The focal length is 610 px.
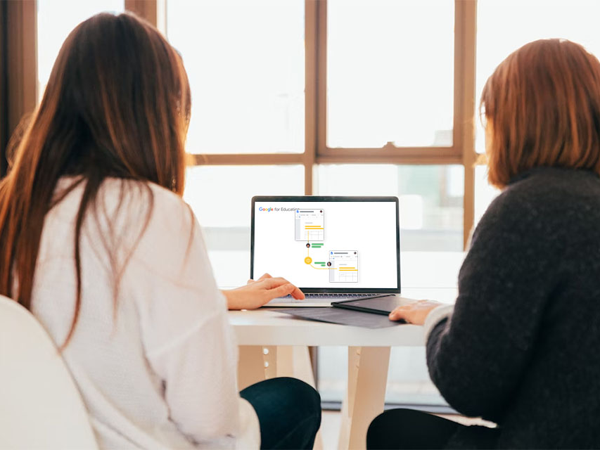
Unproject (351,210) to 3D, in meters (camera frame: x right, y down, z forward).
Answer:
(0.14, -0.04, 1.69)

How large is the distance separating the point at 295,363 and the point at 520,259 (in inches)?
49.1

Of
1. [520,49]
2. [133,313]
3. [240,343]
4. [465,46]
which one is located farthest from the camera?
[465,46]

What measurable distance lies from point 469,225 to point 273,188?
86 centimetres

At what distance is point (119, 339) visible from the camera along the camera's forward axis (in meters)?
0.81

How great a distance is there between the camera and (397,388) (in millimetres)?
2799

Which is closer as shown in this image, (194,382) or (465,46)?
(194,382)

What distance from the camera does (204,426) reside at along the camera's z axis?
0.86 metres

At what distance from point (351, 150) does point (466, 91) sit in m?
0.53

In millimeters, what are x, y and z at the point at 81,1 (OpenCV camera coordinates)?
(-990, -1014, 2737)

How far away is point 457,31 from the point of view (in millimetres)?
2589

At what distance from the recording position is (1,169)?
103 inches

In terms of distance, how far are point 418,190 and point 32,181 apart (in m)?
2.11

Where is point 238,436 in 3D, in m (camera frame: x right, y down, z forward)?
(-0.09, 0.32, 0.92)

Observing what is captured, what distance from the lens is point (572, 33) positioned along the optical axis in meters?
2.58

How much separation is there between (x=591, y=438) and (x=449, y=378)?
197 mm

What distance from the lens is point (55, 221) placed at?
2.69ft

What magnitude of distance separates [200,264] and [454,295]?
1013 millimetres

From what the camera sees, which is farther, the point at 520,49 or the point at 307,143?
the point at 307,143

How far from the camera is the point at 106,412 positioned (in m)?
0.82

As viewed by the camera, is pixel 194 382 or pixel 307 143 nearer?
pixel 194 382

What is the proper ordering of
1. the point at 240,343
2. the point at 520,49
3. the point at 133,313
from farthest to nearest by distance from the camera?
the point at 240,343 → the point at 520,49 → the point at 133,313

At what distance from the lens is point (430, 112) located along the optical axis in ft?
8.68
